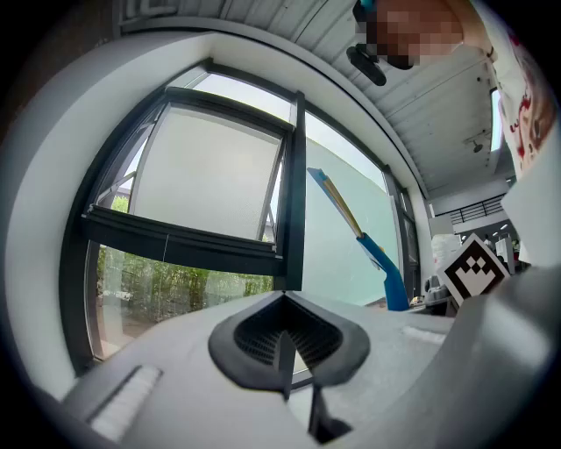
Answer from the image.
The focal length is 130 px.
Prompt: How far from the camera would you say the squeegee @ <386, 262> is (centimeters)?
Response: ~15.6 centimeters

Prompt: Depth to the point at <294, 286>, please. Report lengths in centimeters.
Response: ~49.2 centimeters

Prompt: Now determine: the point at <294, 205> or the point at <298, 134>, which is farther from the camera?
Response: the point at <298, 134>

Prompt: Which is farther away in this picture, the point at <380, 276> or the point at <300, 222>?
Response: the point at <380, 276>

